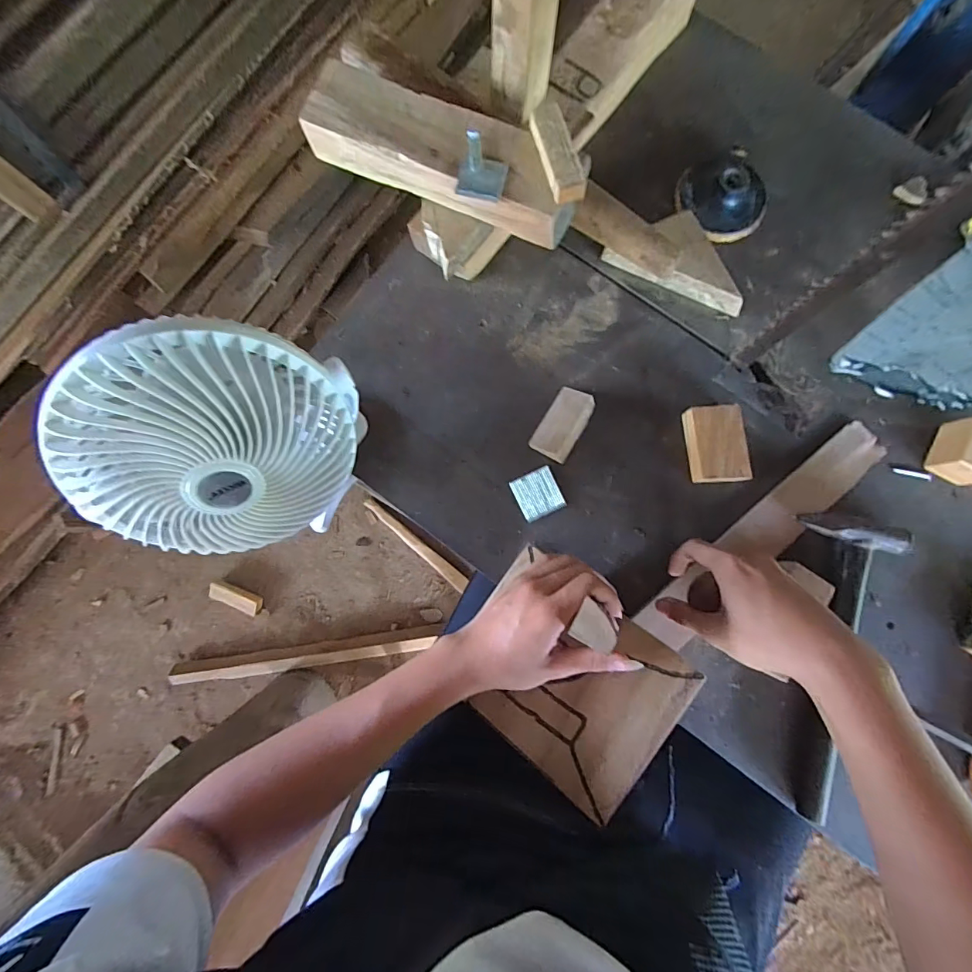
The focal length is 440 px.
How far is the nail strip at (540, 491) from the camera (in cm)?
43.4
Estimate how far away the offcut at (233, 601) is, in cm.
111.5
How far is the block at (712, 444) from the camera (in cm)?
42.8
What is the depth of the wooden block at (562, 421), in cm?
43.7
